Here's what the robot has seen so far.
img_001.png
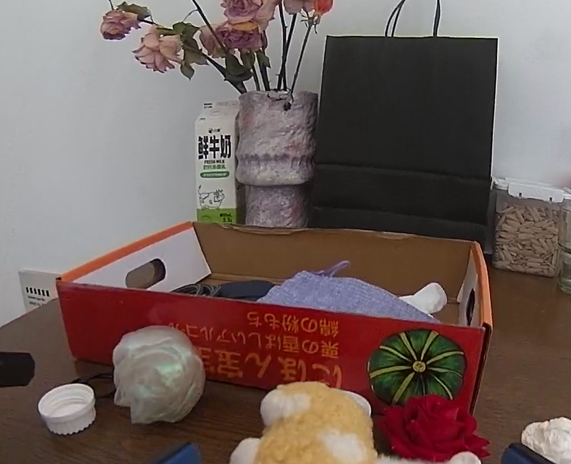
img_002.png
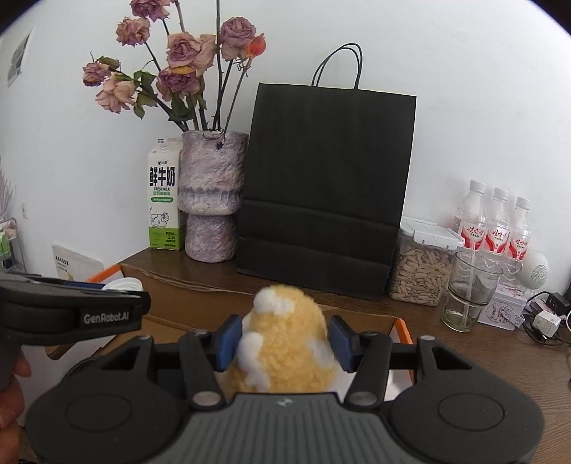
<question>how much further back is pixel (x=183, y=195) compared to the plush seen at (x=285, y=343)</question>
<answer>33.1 cm</answer>
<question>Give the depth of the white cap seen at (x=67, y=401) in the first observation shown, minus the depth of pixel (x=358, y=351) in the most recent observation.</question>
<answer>18.3 cm</answer>
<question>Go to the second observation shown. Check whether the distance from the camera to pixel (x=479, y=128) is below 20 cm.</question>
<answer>no</answer>
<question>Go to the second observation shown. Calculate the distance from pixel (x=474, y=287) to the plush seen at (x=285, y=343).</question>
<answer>34.0 cm</answer>
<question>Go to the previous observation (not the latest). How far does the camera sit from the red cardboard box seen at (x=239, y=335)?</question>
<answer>29.4 cm</answer>
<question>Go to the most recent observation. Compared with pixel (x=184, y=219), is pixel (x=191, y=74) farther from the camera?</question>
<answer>no</answer>
